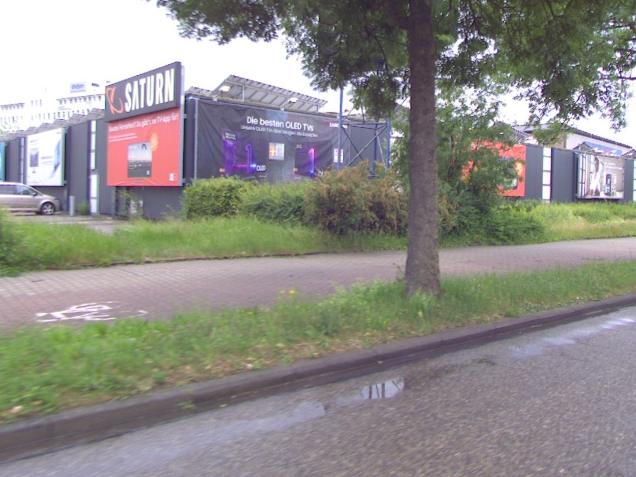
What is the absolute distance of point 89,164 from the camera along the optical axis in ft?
103

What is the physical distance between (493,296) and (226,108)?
1710 cm

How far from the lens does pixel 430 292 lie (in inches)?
290

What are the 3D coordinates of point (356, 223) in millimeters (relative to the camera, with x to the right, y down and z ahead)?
(1000, -379, 14908)

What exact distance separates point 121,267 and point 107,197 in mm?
20173

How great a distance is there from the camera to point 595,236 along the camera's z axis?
22.5 metres

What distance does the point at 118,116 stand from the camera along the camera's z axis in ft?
86.0

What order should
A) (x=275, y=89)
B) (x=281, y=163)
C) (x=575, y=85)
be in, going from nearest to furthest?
(x=575, y=85) → (x=281, y=163) → (x=275, y=89)

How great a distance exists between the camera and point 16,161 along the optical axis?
4263 centimetres

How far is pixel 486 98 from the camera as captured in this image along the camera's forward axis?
19314 millimetres

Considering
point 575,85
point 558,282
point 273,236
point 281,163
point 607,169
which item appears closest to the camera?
point 575,85

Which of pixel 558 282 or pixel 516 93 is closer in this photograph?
pixel 558 282

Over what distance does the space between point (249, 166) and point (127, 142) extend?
634cm

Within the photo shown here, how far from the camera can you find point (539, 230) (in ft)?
67.3

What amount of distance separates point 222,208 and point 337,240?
6.49 meters

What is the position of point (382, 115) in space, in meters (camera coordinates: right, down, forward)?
(1.35, -2.48, 11.95)

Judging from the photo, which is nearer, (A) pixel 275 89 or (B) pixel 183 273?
(B) pixel 183 273

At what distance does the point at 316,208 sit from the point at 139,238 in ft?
14.0

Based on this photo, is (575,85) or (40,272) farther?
(40,272)

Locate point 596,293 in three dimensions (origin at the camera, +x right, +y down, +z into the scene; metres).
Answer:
(4.41, 0.84, 9.12)

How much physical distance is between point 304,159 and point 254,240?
42.0 feet

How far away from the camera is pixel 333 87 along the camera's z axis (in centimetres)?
1103

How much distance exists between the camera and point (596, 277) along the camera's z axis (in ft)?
33.2
